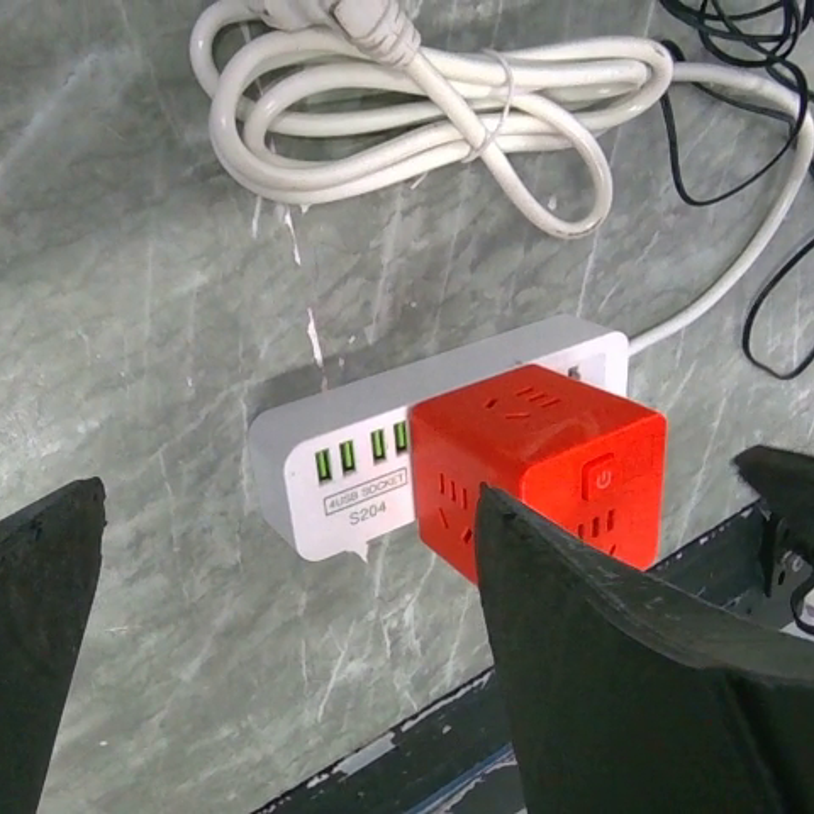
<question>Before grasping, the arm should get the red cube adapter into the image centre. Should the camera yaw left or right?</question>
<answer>right</answer>
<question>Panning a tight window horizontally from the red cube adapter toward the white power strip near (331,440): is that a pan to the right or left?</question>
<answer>left</answer>
